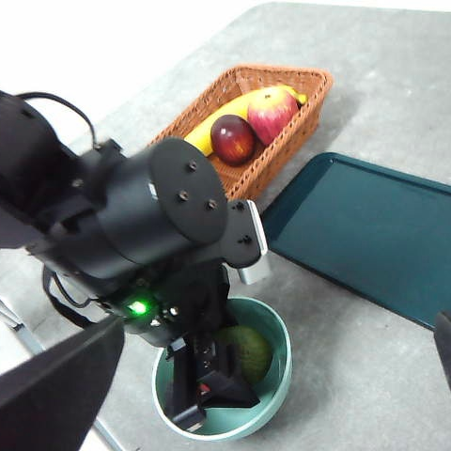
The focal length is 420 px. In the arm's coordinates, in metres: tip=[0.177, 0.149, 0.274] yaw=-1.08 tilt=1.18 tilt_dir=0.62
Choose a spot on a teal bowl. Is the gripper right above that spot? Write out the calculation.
Teal bowl: pixel (225, 423)
Where the gripper would land: below the image
Error right in the image ≈ -0.118 m
Error up in the image ≈ 0.065 m
Image right, in the arm's axes = (cos(yaw), sin(yaw)) = (cos(-1.08), sin(-1.08)) = (0.471, -0.882)
Image up, in the arm's axes = (-sin(yaw), cos(yaw)) = (0.882, 0.471)
Move = error right × image right + error up × image up = -0.118 × (0.471, -0.882) + 0.065 × (0.882, 0.471) = (0.002, 0.135) m
New position = tip + move = (0.177, 0.149) + (0.002, 0.135) = (0.179, 0.284) m
Length of the move = √(0.002² + 0.135²) = 0.135 m
Lined up (within 0.02 m)? 0.135 ≥ 0.02, so no
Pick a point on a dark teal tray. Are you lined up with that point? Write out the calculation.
Dark teal tray: pixel (420, 246)
Where the gripper would land: below the image
Error right in the image ≈ 0.072 m
Error up in the image ≈ 0.222 m
Image right, in the arm's axes = (cos(yaw), sin(yaw)) = (cos(-1.08), sin(-1.08)) = (0.471, -0.882)
Image up, in the arm's axes = (-sin(yaw), cos(yaw)) = (0.882, 0.471)
Move = error right × image right + error up × image up = 0.072 × (0.471, -0.882) + 0.222 × (0.882, 0.471) = (0.230, 0.041) m
New position = tip + move = (0.177, 0.149) + (0.230, 0.041) = (0.407, 0.190) m
Length of the move = √(0.230² + 0.041²) = 0.234 m
Lined up (within 0.02 m)? 0.234 ≥ 0.02, so no
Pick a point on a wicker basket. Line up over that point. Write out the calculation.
Wicker basket: pixel (245, 180)
Where the gripper would land: below the image
Error right in the image ≈ -0.095 m
Error up in the image ≈ 0.307 m
Image right, in the arm's axes = (cos(yaw), sin(yaw)) = (cos(-1.08), sin(-1.08)) = (0.471, -0.882)
Image up, in the arm's axes = (-sin(yaw), cos(yaw)) = (0.882, 0.471)
Move = error right × image right + error up × image up = -0.095 × (0.471, -0.882) + 0.307 × (0.882, 0.471) = (0.226, 0.228) m
New position = tip + move = (0.177, 0.149) + (0.226, 0.228) = (0.403, 0.377) m
Length of the move = √(0.226² + 0.228²) = 0.321 m
Lined up to begin with (within 0.02 m)? 0.321 ≥ 0.02, so no
